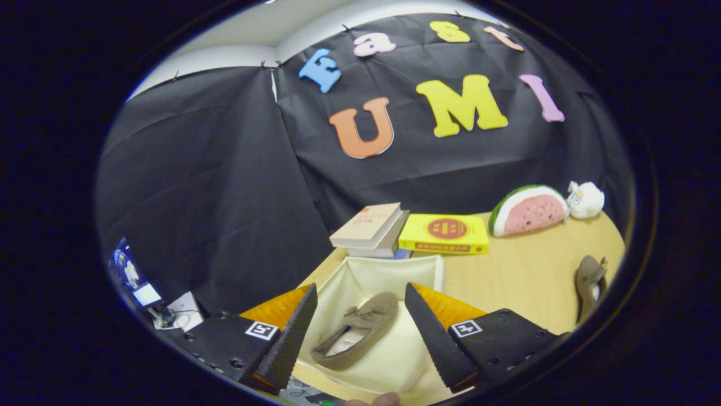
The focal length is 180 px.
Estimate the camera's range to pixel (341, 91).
77.7 centimeters.
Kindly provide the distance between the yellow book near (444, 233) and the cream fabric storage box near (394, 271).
27.8 centimeters.
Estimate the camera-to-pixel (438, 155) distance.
73.2 centimeters.
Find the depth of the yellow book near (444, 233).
50.7 centimeters.
